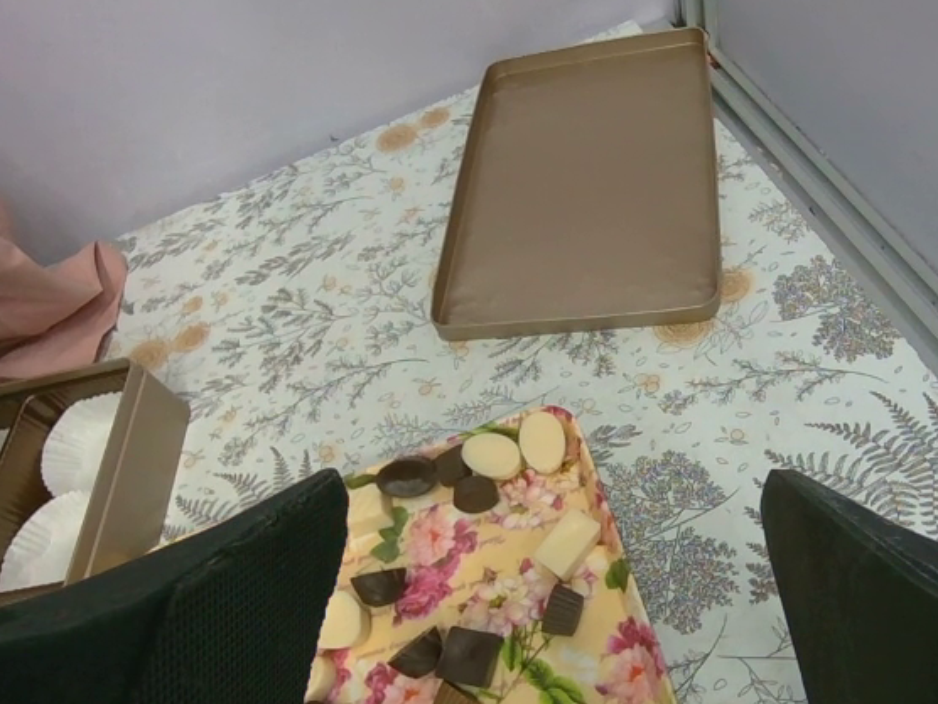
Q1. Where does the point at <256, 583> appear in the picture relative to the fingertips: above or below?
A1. below

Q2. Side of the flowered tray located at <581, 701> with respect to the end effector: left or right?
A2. right

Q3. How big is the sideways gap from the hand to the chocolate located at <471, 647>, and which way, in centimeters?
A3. left: 4.5 cm

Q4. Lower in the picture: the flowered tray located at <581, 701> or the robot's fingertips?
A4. the flowered tray located at <581, 701>

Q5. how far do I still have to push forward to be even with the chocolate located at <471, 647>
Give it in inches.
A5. 2.3 in

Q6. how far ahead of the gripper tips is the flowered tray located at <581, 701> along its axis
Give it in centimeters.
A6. 3.5 cm

